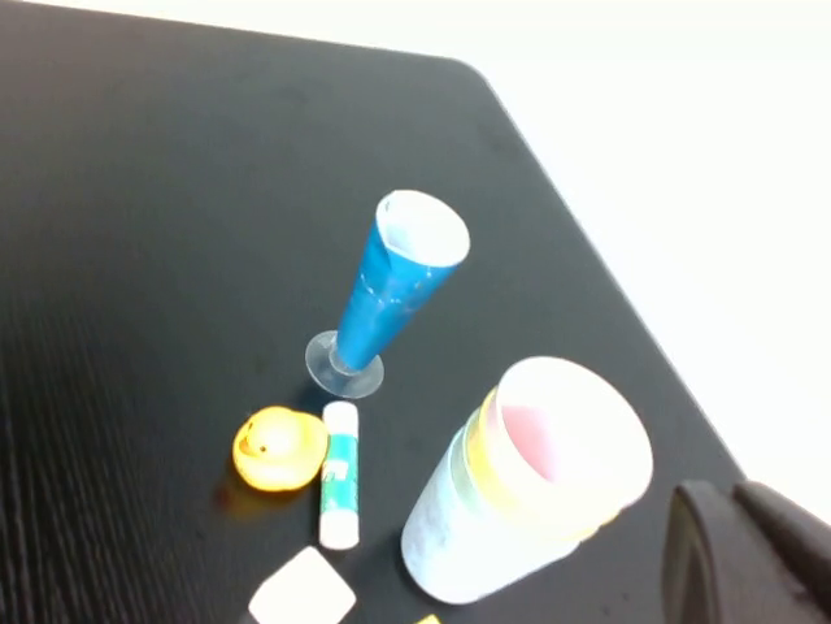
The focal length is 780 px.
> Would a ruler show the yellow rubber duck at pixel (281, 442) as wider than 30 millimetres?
yes
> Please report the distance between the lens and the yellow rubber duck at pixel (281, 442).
0.420 metres
